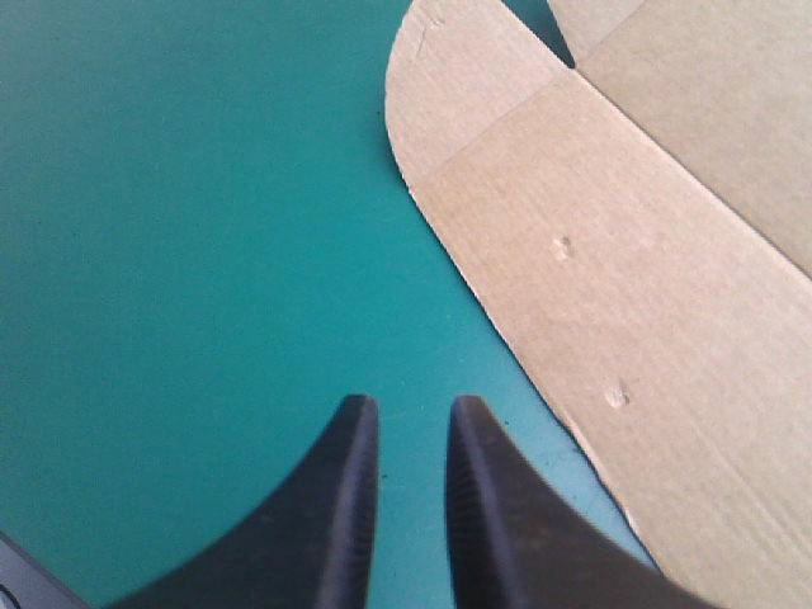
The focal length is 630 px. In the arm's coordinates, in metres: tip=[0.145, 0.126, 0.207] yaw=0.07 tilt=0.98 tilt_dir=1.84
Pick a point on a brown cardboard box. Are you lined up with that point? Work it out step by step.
Brown cardboard box: at (660, 267)
Where the gripper would land, going straight down: (504, 557)
Gap right in the image ≈ 0.074 m
Gap up in the image ≈ 0.107 m
Image right, in the arm's axes = (cos(yaw), sin(yaw)) = (cos(0.07), sin(0.07)) = (0.998, 0.070)
Image up, in the arm's axes = (-sin(yaw), cos(yaw)) = (-0.070, 0.998)
Move = gap right × image right + gap up × image up = 0.074 × (0.998, 0.070) + 0.107 × (-0.070, 0.998) = (0.066, 0.112) m
Goal = tip + move = (0.145, 0.126) + (0.066, 0.112) = (0.211, 0.238) m
Length of the move = √(0.066² + 0.112²) = 0.130 m
Lined up (within 0.02 m)? 0.130 ≥ 0.02, so no
